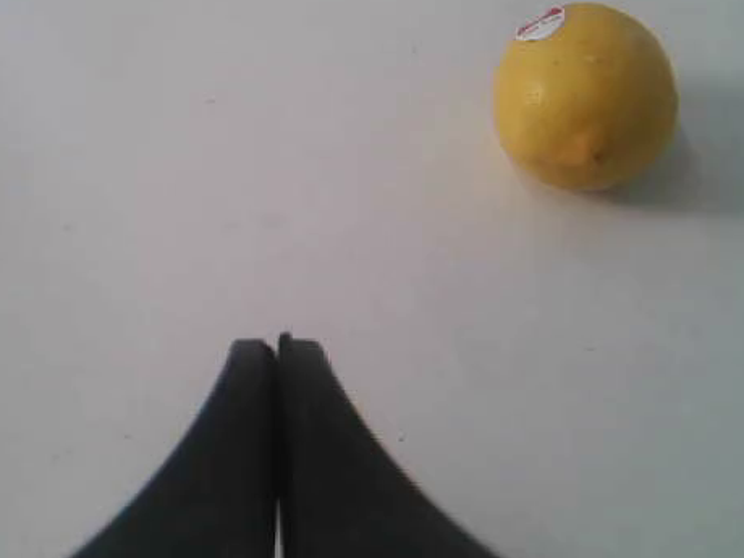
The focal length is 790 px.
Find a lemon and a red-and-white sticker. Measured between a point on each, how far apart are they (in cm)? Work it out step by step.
Lemon: at (584, 91), depth ≈ 23.5 cm
Red-and-white sticker: at (534, 31), depth ≈ 25.5 cm
Gap across the image ≈ 2.3 cm
Depth gap = 25.5 − 23.5 = 2.0 cm
Distance = √(gap across the image² + depth gap²) = √(2.3² + 2.0²) = 3.0 cm
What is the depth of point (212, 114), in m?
0.314
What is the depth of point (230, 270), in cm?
26.3
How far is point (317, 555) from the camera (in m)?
0.067
